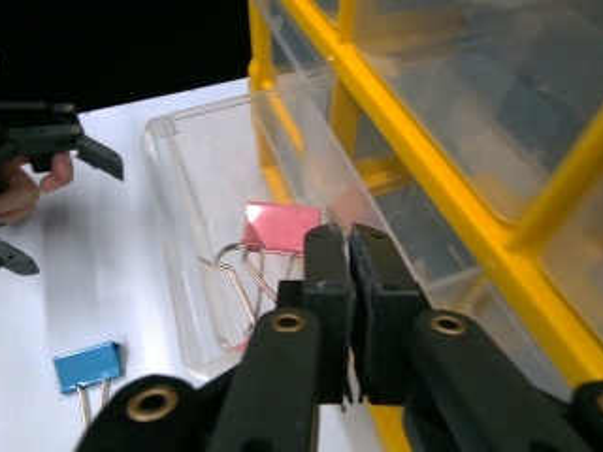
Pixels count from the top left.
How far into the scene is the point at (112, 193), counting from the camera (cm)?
Maybe 41.7 centimetres.
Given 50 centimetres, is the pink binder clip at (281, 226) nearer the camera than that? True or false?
true
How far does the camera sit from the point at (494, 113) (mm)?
Close to 120 millimetres.
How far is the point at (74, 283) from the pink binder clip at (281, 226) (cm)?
~23.1 centimetres
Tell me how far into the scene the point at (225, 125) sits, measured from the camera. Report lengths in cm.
Maybe 20.1 centimetres.
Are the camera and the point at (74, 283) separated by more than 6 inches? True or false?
true
